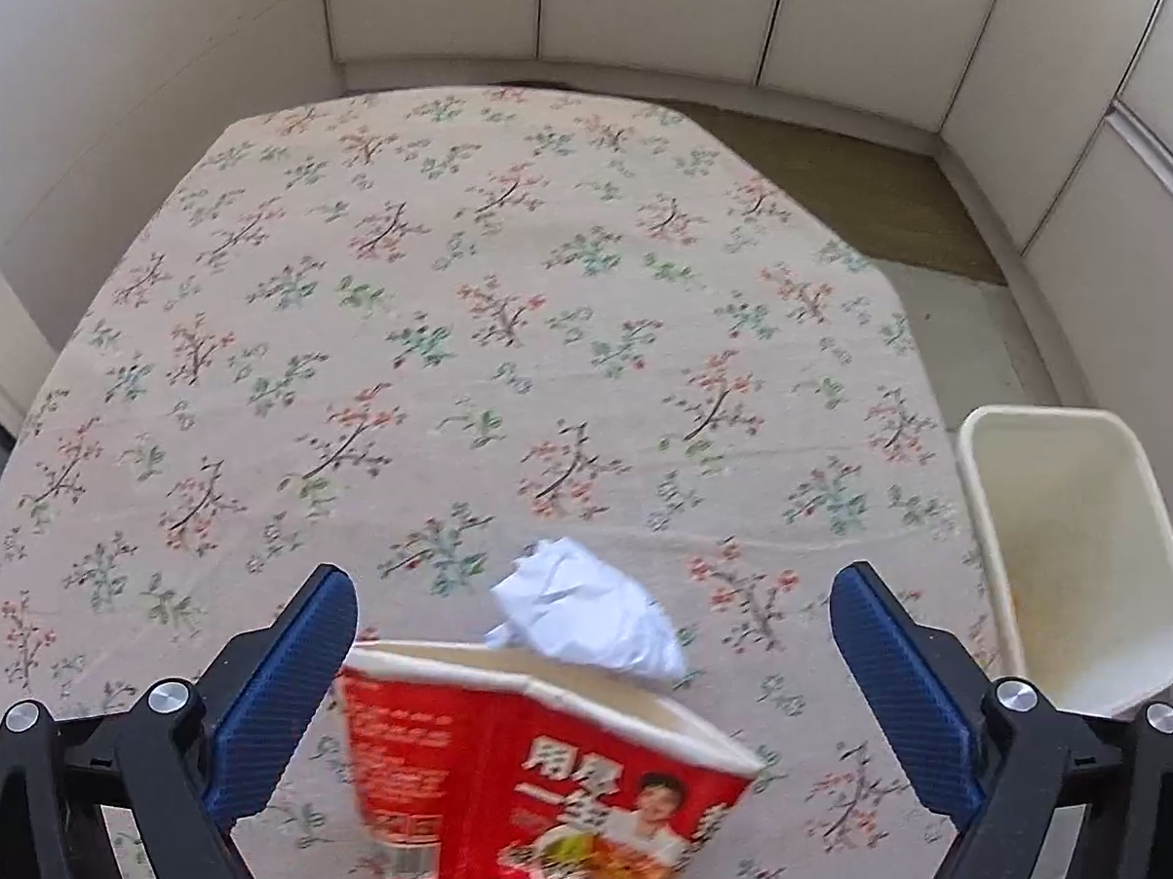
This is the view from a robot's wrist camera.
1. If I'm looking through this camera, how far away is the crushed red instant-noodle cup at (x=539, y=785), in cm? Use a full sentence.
From where the picture was taken, the crushed red instant-noodle cup at (x=539, y=785) is about 18 centimetres away.
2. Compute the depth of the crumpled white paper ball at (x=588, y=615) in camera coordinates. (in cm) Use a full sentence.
The camera sees the crumpled white paper ball at (x=588, y=615) at a depth of 20 centimetres.
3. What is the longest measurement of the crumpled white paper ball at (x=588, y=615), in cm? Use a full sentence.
The estimated length of the crumpled white paper ball at (x=588, y=615) is 7 centimetres.
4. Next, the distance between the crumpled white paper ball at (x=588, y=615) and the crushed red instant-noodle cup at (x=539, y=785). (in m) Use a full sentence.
The vector from the crumpled white paper ball at (x=588, y=615) to the crushed red instant-noodle cup at (x=539, y=785) has a length of 0.07 metres.
